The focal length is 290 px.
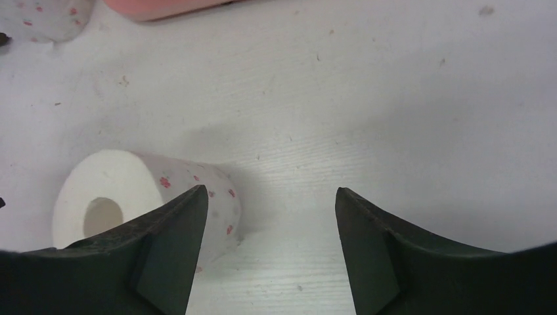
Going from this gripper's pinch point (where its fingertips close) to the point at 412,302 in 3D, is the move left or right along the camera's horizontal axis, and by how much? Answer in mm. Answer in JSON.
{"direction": "right", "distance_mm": 35}

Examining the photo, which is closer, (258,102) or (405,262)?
(405,262)

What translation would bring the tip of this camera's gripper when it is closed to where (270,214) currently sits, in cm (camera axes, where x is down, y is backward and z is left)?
(3.8, -13.3, 0.3)

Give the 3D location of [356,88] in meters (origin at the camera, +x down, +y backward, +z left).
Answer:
(-0.065, -0.269, -0.076)

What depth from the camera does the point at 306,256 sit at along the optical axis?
26.6cm

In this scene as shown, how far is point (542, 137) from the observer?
8.56 inches

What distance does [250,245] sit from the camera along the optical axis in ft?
0.94

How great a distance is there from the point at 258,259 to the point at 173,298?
0.19 metres

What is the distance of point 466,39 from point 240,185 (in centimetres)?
24.7

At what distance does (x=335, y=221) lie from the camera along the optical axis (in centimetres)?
26.1

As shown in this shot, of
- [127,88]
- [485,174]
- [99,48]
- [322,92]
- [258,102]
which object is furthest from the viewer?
[99,48]

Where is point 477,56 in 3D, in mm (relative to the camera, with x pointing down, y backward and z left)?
(-85, -239, -171)

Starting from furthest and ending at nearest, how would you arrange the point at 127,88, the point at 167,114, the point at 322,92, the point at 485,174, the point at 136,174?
the point at 127,88 > the point at 167,114 > the point at 322,92 > the point at 485,174 > the point at 136,174

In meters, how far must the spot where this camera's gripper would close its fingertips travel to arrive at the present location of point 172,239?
0.06

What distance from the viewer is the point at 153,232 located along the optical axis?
0.278 ft

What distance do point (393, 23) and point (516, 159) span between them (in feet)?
0.51

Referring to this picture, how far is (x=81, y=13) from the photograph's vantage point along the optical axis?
0.39 m

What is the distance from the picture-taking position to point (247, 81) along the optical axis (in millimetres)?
309

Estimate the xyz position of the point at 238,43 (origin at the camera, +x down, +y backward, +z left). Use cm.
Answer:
(-12.7, -31.9, 4.3)

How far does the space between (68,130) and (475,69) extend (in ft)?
1.59

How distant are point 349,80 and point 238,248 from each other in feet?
0.65

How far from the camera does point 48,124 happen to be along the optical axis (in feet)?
1.34

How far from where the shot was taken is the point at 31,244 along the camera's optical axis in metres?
0.39

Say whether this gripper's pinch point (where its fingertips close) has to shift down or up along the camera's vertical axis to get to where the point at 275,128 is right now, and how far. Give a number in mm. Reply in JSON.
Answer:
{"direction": "up", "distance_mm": 48}

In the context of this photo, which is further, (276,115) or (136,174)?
(276,115)

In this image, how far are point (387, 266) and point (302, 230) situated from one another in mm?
195

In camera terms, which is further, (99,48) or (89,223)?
(99,48)
